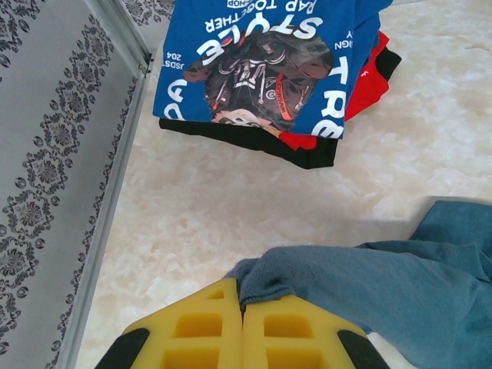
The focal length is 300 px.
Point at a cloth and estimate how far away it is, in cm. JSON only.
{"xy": [272, 64], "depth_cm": 33.1}
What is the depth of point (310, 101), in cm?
31.8
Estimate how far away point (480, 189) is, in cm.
33.6
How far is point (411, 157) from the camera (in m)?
0.37
